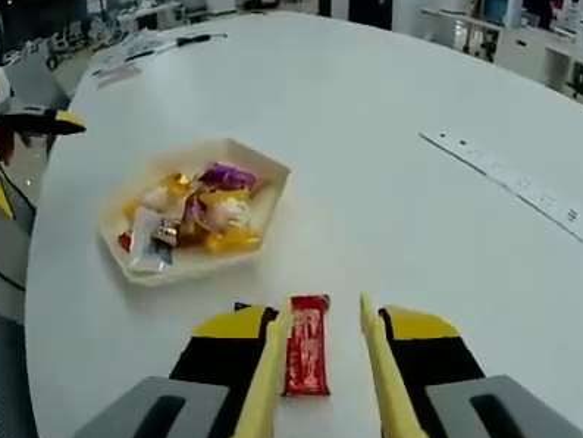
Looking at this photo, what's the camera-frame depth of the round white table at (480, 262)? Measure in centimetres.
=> Roughly 25.8 centimetres from the viewpoint.
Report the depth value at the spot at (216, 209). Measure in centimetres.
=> Estimated at 30.0 centimetres.
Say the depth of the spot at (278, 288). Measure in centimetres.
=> About 26.4 centimetres.
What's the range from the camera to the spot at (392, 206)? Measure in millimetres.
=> It's 326 millimetres away.
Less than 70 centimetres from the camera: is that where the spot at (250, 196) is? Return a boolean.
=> true
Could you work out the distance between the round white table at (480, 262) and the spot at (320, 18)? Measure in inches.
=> I get 58.6 inches.
